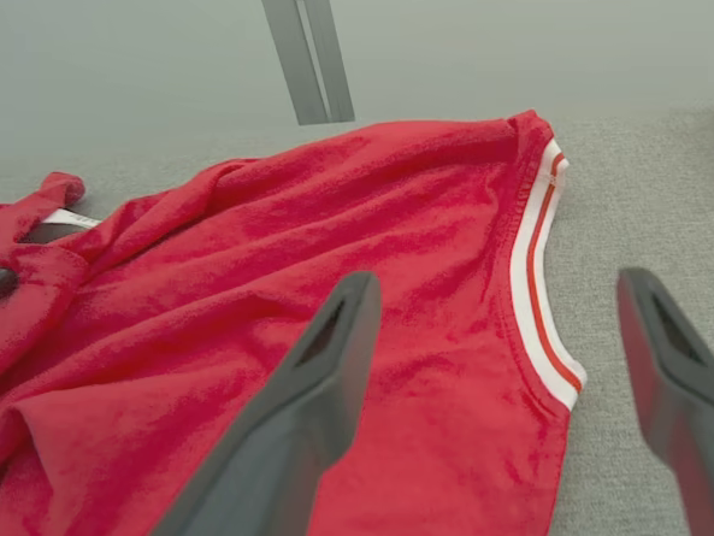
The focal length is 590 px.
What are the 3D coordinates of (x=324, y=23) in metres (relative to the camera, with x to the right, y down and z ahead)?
(-0.039, -0.295, 0.723)

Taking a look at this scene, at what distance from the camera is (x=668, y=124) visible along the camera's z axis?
374 millimetres

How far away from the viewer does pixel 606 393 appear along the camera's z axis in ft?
0.693

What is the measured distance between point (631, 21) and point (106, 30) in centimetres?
64.0

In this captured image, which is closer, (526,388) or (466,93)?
(526,388)

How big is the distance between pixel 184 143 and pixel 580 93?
0.484 metres

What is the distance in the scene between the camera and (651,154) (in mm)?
339

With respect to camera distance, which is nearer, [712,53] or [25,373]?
[25,373]

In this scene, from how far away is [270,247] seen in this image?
29.3 cm

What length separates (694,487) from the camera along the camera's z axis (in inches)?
2.71

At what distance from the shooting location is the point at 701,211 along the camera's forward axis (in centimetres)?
28.1

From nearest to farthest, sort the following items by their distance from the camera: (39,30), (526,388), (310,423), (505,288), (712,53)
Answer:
(310,423) → (526,388) → (505,288) → (712,53) → (39,30)

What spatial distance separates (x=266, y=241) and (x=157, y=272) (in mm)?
52

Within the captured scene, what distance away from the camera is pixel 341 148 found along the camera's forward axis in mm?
317

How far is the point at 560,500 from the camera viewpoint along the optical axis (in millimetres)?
187

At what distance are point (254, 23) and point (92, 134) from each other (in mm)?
287

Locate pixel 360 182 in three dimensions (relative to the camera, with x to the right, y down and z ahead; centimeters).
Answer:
(0.2, -4.3, 30.2)

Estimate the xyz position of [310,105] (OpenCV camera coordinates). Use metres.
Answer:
(-0.060, -0.212, 0.792)

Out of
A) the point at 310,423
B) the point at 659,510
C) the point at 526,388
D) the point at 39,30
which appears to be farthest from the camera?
the point at 39,30

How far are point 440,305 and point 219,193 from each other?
14.8 cm

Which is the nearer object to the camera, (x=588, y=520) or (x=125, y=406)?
(x=588, y=520)

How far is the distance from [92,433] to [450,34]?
24.30 inches

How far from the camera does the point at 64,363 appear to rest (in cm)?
26.3
